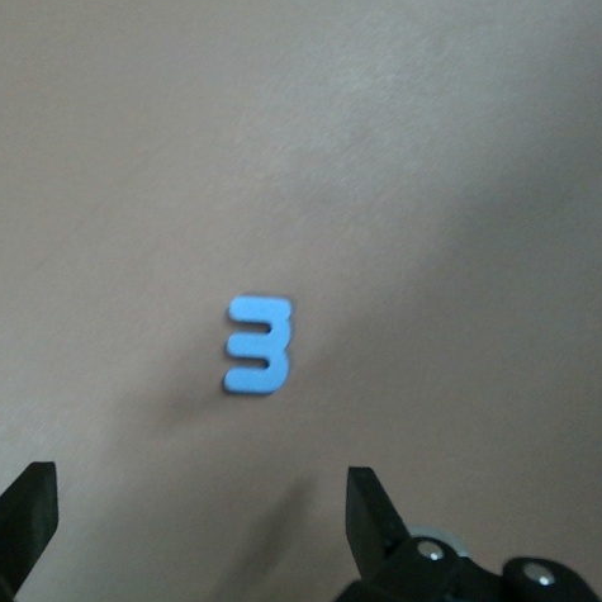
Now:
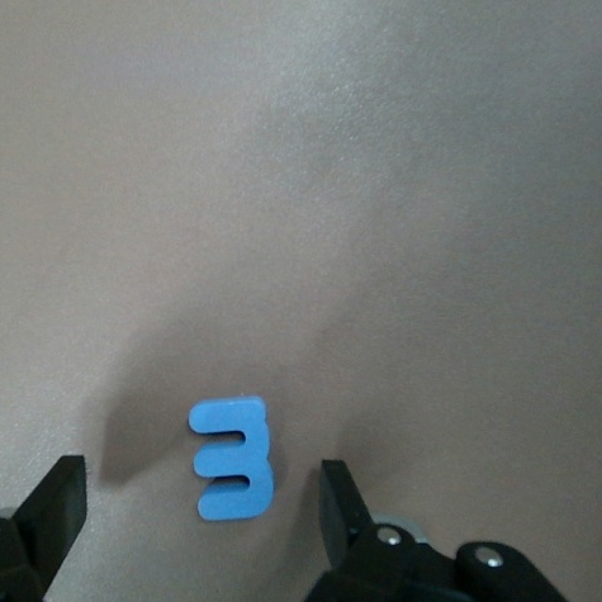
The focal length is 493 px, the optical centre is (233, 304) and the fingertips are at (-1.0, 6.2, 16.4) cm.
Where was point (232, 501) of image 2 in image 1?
[253, 377]
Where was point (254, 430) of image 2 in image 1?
[279, 324]
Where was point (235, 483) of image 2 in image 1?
[257, 364]
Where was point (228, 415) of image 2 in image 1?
[260, 309]
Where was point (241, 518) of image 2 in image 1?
[258, 392]
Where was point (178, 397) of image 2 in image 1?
[221, 289]
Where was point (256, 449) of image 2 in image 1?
[278, 339]
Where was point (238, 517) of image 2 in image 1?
[257, 391]
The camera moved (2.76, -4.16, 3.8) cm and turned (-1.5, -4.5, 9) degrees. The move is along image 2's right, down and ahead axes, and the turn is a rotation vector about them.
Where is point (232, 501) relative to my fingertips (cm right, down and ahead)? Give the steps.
In image 1: (253, 377)
Lens distortion: small
With the camera's turn undone = (253, 377) rotated by (1.5, 4.5, -9) degrees = (302, 357)
Disparity in y = 357 − 501 = -144 px
Pixels from centre = 357 − 304 = 53 px
Depth = (focal length × move down − pixels from centre × move ahead) ÷ disparity = (493 × (-4.16) − 53 × 3.8) ÷ (-144) = (-2050.88 − 201.4) ÷ (-144) = -2252.28 ÷ (-144) = 15.6 cm
Right of the camera = (x − centre x) × depth ÷ focal length = (232 − 233) × 15.6 ÷ 493 = 0.0 cm
Down from the camera = (y − centre y) × depth ÷ focal length = (501 − 304) × 15.6 ÷ 493 = 6.2 cm
Offset = (right, down, depth) − fingertips = (0.0, 6.2, 15.6) − (-1.0, 6.2, 16.4) = (1.0, 0.0, -0.8) cm
Between the fingers? yes
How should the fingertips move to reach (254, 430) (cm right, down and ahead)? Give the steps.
In image 1: (279, 324)
Lens distortion: small
With the camera's turn undone = (279, 324) rotated by (1.5, 4.5, -9) degrees = (320, 301)
Disparity in y = 301 − 430 = -129 px
Pixels from centre = 301 − 304 = -3 px
Depth = (focal length × move down − pixels from centre × move ahead) ÷ disparity = (493 × (-4.16) − (-3) × 3.8) ÷ (-129) = (-2050.88 − (-11.4)) ÷ (-129) = -2039.48 ÷ (-129) = 15.8 cm
Right of the camera = (x − centre x) × depth ÷ focal length = (254 − 233) × 15.8 ÷ 493 = 0.7 cm
Down from the camera = (y − centre y) × depth ÷ focal length = (430 − 304) × 15.8 ÷ 493 = 4.0 cm
Offset = (right, down, depth) − fingertips = (0.7, 4.0, 15.8) − (-1.0, 6.2, 16.4) = (1.7, -2.2, -0.6) cm
Between the fingers? no
